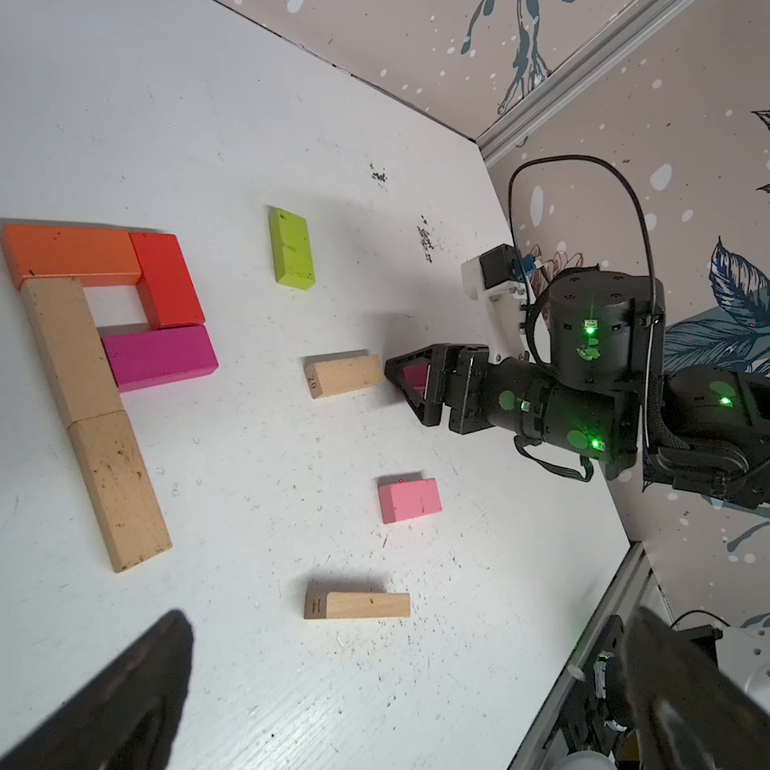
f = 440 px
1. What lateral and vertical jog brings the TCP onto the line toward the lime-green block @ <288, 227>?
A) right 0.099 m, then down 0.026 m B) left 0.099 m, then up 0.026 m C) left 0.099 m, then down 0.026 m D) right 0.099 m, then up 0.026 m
B)
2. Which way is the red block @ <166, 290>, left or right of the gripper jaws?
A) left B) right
A)
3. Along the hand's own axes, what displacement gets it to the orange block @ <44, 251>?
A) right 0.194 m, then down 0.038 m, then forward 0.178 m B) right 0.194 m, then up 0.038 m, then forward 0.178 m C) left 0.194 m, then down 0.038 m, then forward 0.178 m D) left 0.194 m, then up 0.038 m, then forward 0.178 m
D)
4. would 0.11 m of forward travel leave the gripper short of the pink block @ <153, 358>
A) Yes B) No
A)
